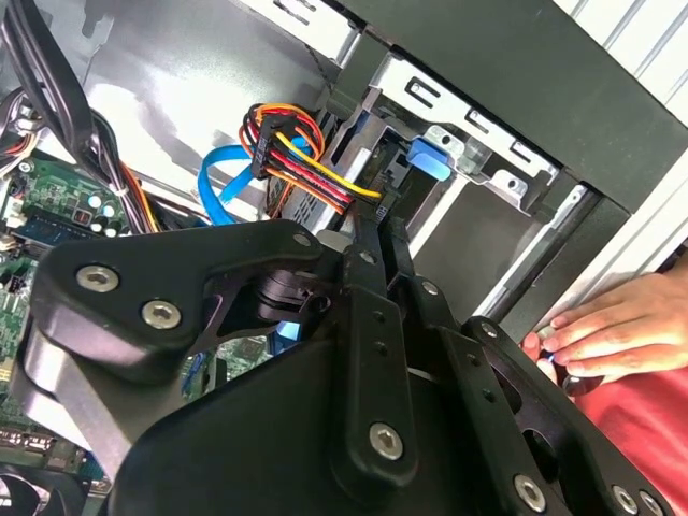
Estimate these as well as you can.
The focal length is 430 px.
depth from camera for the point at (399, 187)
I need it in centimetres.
17.0 centimetres
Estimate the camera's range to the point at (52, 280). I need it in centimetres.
6.6 centimetres
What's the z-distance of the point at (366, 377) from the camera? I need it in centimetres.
7.5 centimetres
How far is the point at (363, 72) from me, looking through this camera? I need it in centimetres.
13.2 centimetres
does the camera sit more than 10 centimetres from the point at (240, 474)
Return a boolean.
false
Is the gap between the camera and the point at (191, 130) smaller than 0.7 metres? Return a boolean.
true
